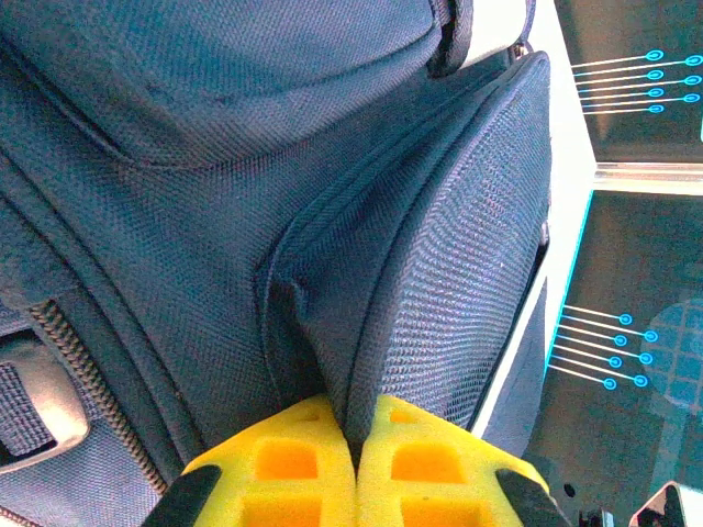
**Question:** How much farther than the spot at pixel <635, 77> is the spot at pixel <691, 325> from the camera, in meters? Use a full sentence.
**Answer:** Depth-wise, the spot at pixel <691, 325> exceeds the spot at pixel <635, 77> by 0.090 m.

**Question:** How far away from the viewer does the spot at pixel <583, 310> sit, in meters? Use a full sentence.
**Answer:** From the lens, the spot at pixel <583, 310> is about 0.741 m away.

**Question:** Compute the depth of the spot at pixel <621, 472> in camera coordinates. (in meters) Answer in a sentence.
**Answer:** The distance from the camera to the spot at pixel <621, 472> comes out to 0.652 m.

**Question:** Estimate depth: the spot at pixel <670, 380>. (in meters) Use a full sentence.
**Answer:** Looking through the camera, the spot at pixel <670, 380> is about 0.646 m away.

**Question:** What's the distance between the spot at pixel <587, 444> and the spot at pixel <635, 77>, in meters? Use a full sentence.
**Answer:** A string stretched from the spot at pixel <587, 444> to the spot at pixel <635, 77> would measure 0.550 m.

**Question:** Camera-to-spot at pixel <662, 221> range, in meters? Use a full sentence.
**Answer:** In camera coordinates, the spot at pixel <662, 221> has a depth of 0.703 m.

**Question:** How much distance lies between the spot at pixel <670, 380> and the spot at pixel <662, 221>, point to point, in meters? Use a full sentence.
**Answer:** The spot at pixel <662, 221> lies at a distance from the spot at pixel <670, 380> of about 0.255 m.

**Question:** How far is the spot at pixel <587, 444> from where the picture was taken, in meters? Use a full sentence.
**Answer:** The camera is separated from the spot at pixel <587, 444> by 0.687 m.

